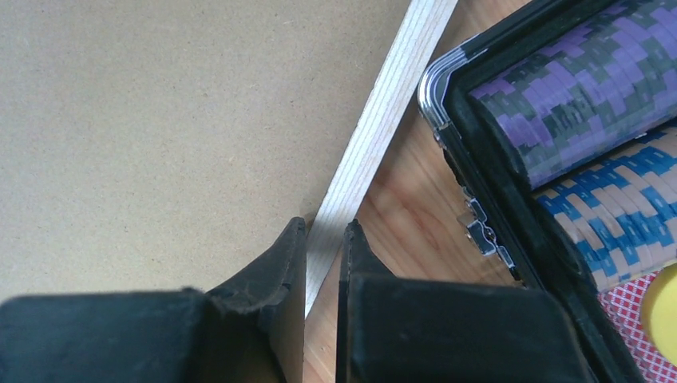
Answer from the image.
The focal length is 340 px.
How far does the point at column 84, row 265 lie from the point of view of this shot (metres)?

roughly 0.181 m

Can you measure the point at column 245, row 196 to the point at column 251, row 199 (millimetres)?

roughly 3 mm

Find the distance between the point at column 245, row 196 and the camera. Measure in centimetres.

roughly 16.1 cm

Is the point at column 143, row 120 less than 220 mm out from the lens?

yep

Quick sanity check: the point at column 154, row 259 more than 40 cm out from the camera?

nope

